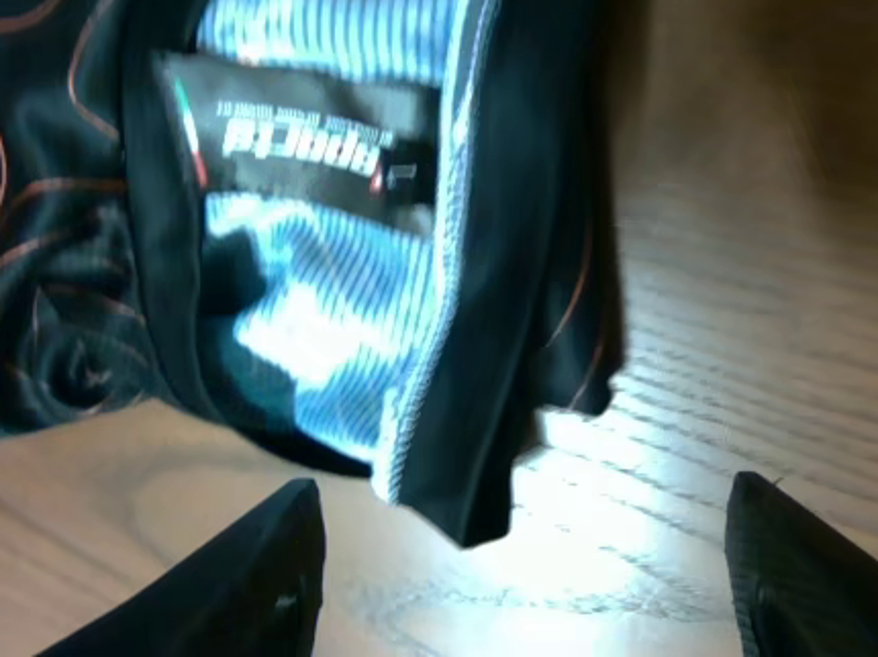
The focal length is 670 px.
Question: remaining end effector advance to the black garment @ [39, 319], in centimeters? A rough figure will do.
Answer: Approx. 8 centimeters.

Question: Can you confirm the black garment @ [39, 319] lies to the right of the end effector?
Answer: Nope

